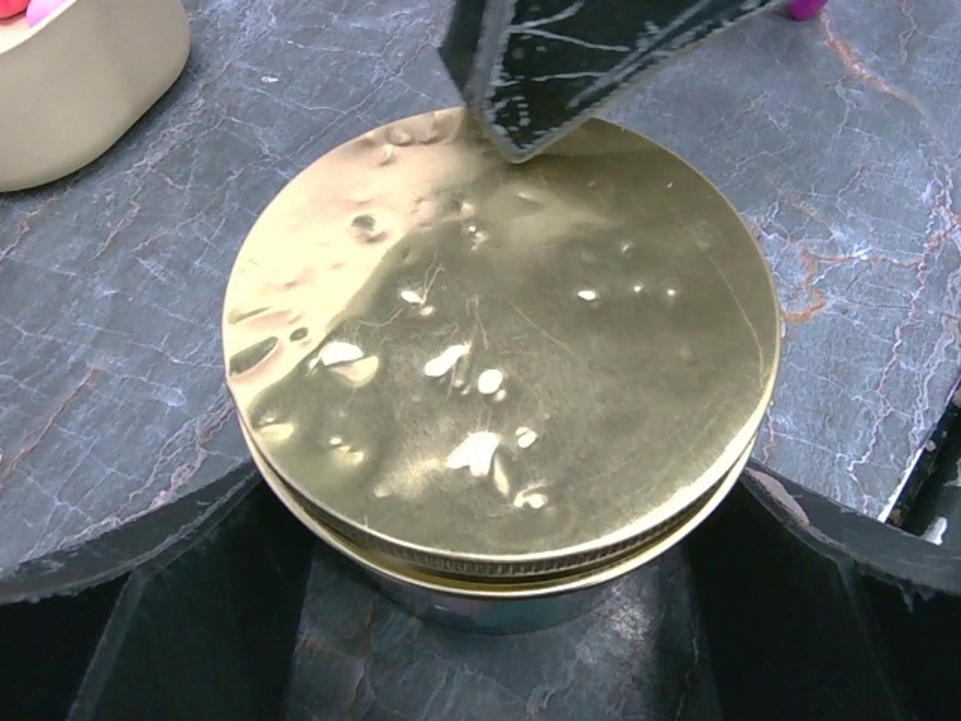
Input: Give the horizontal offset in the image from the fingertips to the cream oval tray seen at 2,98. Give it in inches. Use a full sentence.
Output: To line the gripper up with the cream oval tray seen at 2,98, it needs to move 5.0 in to the left.
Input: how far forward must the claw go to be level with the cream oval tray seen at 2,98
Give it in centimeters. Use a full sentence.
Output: The forward offset of the cream oval tray seen at 2,98 from the gripper's fingertips along the tool axis is 7.7 cm.
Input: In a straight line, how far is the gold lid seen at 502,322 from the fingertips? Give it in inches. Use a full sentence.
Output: The distance from the fingertips to the gold lid seen at 502,322 is 2.5 in.
